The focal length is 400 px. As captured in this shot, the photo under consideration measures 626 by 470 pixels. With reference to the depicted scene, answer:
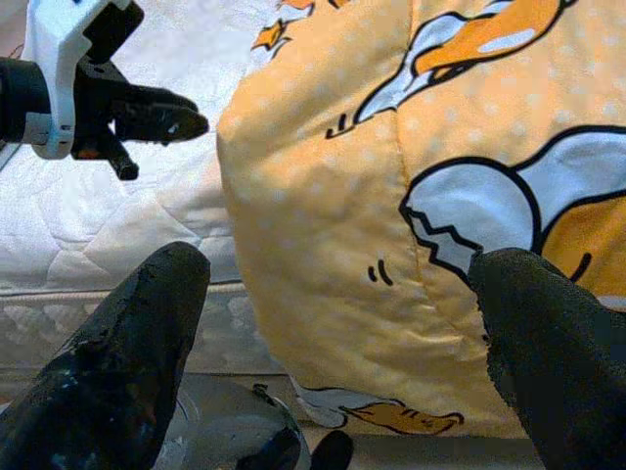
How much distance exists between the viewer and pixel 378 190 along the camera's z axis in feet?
1.039

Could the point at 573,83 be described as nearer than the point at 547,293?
No

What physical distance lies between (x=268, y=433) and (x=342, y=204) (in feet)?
0.901

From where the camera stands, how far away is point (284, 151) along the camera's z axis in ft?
1.118

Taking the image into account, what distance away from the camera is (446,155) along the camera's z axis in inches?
11.79

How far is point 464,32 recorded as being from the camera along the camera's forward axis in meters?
0.354

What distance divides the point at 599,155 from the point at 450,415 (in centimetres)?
28.2

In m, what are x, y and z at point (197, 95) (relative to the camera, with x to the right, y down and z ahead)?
(-0.151, -0.182, 0.524)

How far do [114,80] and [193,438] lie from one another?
0.285 m

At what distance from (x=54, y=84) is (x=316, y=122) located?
0.629ft

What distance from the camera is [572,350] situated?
0.213 ft

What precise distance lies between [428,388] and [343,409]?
0.114 metres

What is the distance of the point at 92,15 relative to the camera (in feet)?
0.653

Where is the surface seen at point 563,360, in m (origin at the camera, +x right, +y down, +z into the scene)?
(0.043, 0.022, 0.067)

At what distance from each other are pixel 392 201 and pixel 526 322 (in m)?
0.243

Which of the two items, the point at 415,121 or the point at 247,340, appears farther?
the point at 247,340

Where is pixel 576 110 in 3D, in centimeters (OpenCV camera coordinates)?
(18.9, -8.8, 28.2)

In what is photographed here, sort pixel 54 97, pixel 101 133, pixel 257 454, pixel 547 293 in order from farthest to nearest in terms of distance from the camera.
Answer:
pixel 257 454
pixel 101 133
pixel 54 97
pixel 547 293

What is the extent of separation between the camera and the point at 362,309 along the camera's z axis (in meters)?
0.357

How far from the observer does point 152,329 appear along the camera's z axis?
7.0cm

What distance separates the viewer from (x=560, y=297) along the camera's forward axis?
72 millimetres

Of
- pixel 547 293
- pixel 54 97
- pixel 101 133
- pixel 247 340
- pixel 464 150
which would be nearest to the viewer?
pixel 547 293

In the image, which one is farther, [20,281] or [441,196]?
[20,281]
